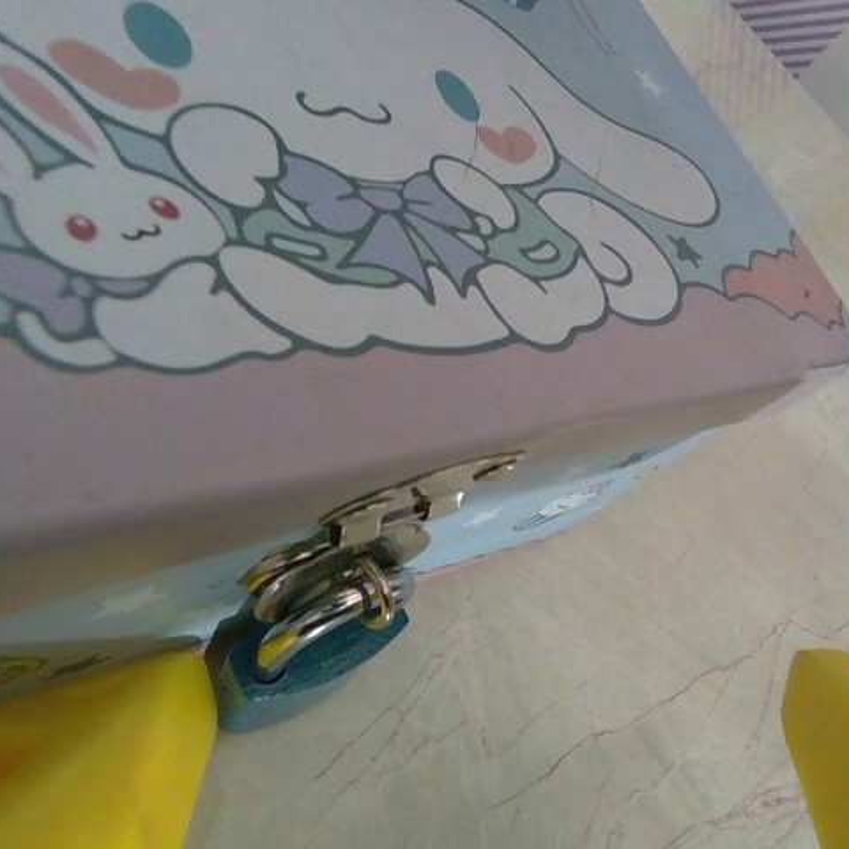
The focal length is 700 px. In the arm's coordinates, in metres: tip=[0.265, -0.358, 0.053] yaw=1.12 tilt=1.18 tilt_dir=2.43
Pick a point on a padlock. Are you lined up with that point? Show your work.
Padlock: at (317, 635)
Going straight down, the gripper lands at: (390, 742)
Gap right in the picture ≈ -0.027 m
Gap up in the picture ≈ 0.001 m
Picture right, in the arm's axes = (cos(yaw), sin(yaw)) = (cos(1.12), sin(1.12)) = (0.436, 0.900)
Picture up, in the arm's axes = (-sin(yaw), cos(yaw)) = (-0.900, 0.436)
Move = gap right * picture right + gap up * picture up = -0.027 * (0.436, 0.900) + 0.001 * (-0.900, 0.436) = (-0.013, -0.024) m
Goal = tip + move = (0.265, -0.358) + (-0.013, -0.024) = (0.252, -0.382) m
Distance to move = sqrt((-0.013)^2 + (-0.024)^2) = 0.027 m
Lined up (within 0.02 m)? 0.027 >= 0.02, so no
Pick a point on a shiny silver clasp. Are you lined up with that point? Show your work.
Shiny silver clasp: at (414, 504)
Going straight down, the gripper lands at: (390, 742)
Gap right in the picture ≈ -0.026 m (as if seen from straight overhead; perspective puts the point's pixel right of the landing spot)
Gap up in the picture ≈ 0.007 m
Picture right, in the arm's axes = (cos(yaw), sin(yaw)) = (cos(1.12), sin(1.12)) = (0.436, 0.900)
Picture up, in the arm's axes = (-sin(yaw), cos(yaw)) = (-0.900, 0.436)
Move = gap right * picture right + gap up * picture up = -0.026 * (0.436, 0.900) + 0.007 * (-0.900, 0.436) = (-0.018, -0.020) m
Goal = tip + move = (0.265, -0.358) + (-0.018, -0.020) = (0.247, -0.378) m
Distance to move = sqrt((-0.018)^2 + (-0.020)^2) = 0.027 m
Lined up (within 0.02 m)? 0.027 >= 0.02, so no
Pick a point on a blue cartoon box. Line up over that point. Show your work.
Blue cartoon box: at (467, 266)
Going straight down, the gripper lands at: (390, 742)
Gap right in the picture ≈ -0.030 m (as if seen from straight overhead; perspective puts the point's pixel right of the landing spot)
Gap up in the picture ≈ 0.025 m
Picture right, in the arm's axes = (cos(yaw), sin(yaw)) = (cos(1.12), sin(1.12)) = (0.436, 0.900)
Picture up, in the arm's axes = (-sin(yaw), cos(yaw)) = (-0.900, 0.436)
Move = gap right * picture right + gap up * picture up = -0.030 * (0.436, 0.900) + 0.025 * (-0.900, 0.436) = (-0.036, -0.016) m
Goal = tip + move = (0.265, -0.358) + (-0.036, -0.016) = (0.229, -0.374) m
Distance to move = sqrt((-0.036)^2 + (-0.016)^2) = 0.039 m
Lined up already (within 0.02 m)? 0.039 >= 0.02, so no
